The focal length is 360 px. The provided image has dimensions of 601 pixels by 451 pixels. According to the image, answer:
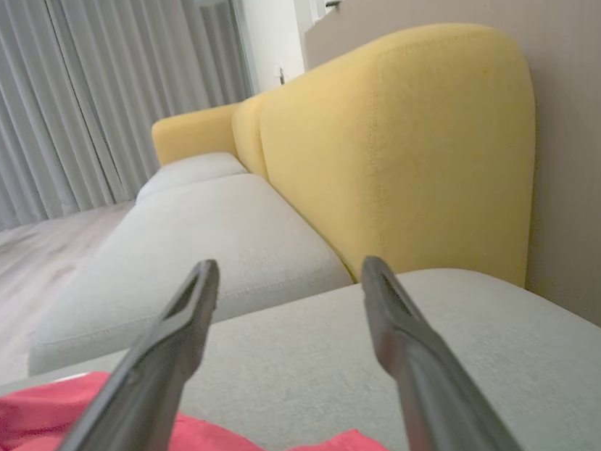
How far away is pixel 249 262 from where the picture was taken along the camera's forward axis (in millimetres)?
627

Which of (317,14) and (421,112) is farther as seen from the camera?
(317,14)

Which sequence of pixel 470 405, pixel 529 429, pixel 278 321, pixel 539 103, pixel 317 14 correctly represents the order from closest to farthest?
pixel 470 405 < pixel 529 429 < pixel 278 321 < pixel 539 103 < pixel 317 14

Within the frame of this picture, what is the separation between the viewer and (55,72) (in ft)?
9.919

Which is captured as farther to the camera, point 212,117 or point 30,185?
point 30,185

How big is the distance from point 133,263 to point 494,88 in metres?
0.686

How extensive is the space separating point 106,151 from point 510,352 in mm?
3683

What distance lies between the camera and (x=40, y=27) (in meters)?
2.913

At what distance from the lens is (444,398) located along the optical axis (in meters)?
0.064

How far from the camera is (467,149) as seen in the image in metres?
0.544

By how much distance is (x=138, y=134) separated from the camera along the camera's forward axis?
3.327m

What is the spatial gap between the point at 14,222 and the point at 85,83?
4.827 ft

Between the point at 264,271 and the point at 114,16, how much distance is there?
11.339ft

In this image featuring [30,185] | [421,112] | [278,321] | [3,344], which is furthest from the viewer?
[30,185]

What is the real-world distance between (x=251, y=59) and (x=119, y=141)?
1.431 m

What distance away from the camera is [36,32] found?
2918 mm

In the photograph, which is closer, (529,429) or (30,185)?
(529,429)

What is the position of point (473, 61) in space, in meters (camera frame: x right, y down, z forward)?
(0.245, -0.232, 0.522)

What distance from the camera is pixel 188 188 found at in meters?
1.381

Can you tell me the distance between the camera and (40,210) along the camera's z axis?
324.6cm

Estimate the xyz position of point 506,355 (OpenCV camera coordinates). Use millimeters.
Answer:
(173, 110, 300)

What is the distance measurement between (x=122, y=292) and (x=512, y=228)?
671mm

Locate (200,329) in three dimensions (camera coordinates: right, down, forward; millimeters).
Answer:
(-25, 26, 86)
